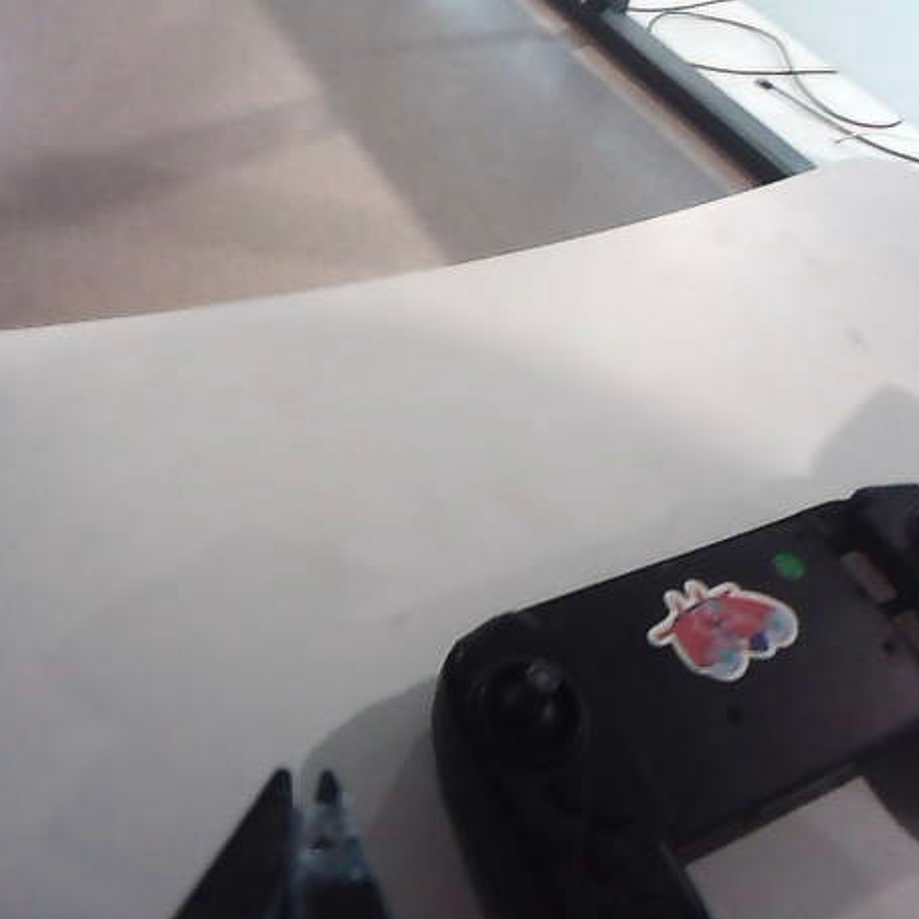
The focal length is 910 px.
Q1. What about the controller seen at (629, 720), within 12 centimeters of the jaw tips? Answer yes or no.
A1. no

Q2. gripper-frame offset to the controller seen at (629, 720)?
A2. right 7.8 centimeters, down 12.3 centimeters, forward 13.1 centimeters

